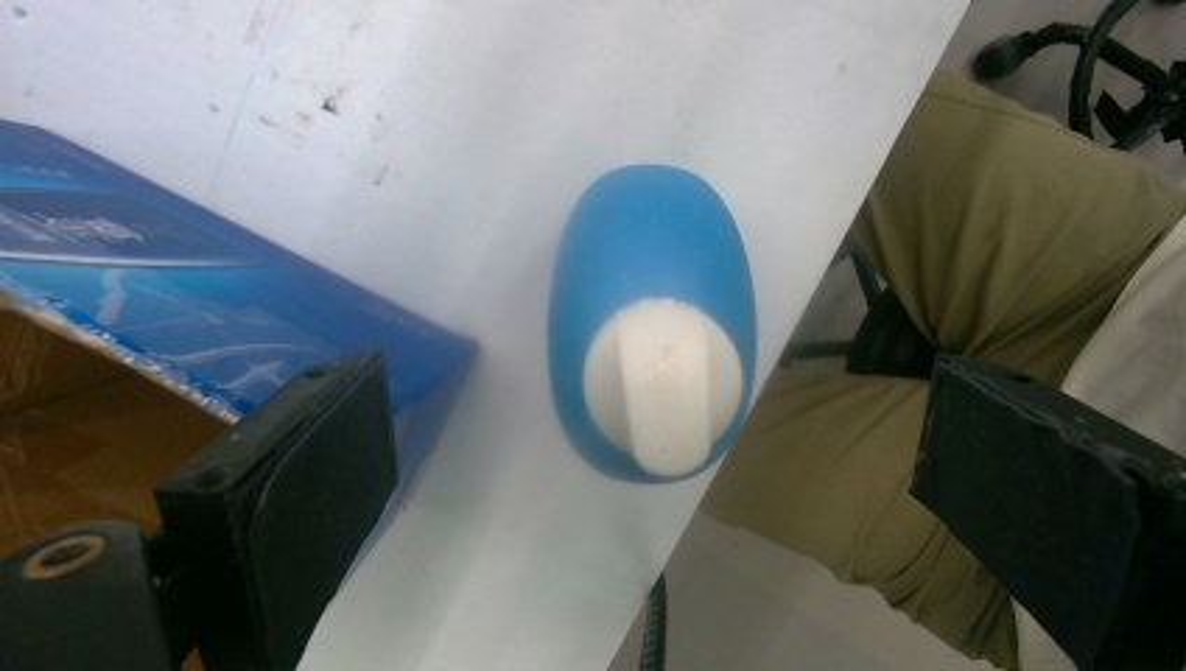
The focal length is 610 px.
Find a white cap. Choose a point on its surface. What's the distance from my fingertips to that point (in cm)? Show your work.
Where the fingertips would meet: at (645, 376), depth: about 11.4 cm
White cap: at (661, 384), depth: about 11.6 cm
Ahead = object depth - fingertip depth = 11.6 - 11.4 = 0.2 cm
Right of the fingertips: about 0.3 cm
Down from the fingertips: about 0.2 cm
Total distance = sqrt(ahead^2 + right^2 + down^2) = sqrt(0.2^2 + 0.3^2 + 0.2^2) = 0.4 cm
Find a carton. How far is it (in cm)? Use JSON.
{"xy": [183, 308], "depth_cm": 18.4}
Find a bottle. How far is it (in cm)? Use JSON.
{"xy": [650, 280], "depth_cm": 13.1}
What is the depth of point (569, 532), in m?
0.332
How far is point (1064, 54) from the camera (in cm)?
88.6
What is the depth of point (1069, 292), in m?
0.417
